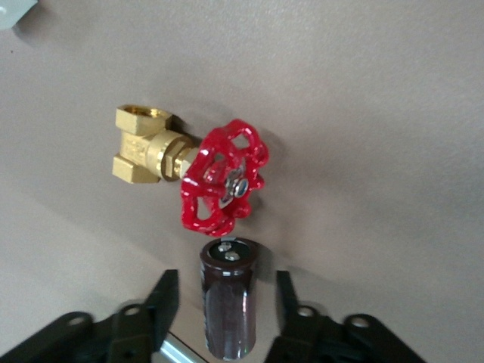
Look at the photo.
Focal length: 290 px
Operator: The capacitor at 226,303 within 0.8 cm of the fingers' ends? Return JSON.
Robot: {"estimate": false}
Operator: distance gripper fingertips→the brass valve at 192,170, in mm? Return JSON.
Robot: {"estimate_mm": 89}
